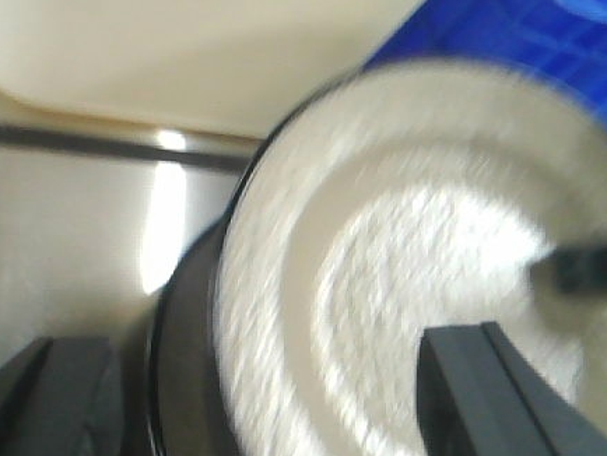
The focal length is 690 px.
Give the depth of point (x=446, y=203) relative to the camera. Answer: about 0.306 metres
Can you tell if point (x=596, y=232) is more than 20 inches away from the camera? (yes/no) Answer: no
